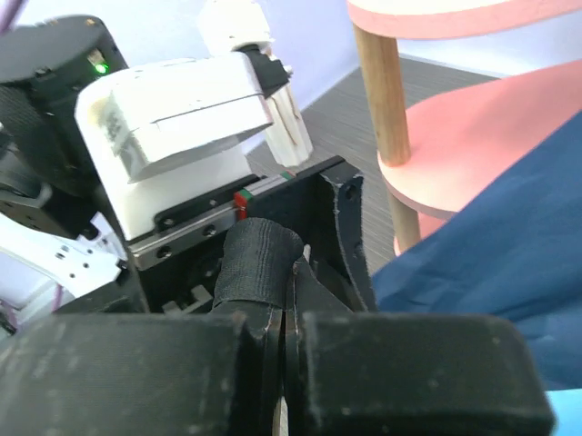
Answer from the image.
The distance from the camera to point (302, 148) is 0.684 metres.
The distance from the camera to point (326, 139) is 0.729 metres.
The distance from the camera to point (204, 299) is 0.160 metres.
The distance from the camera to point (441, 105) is 0.388 metres.
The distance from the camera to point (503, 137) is 0.330 metres.
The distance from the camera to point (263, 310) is 0.085 metres.
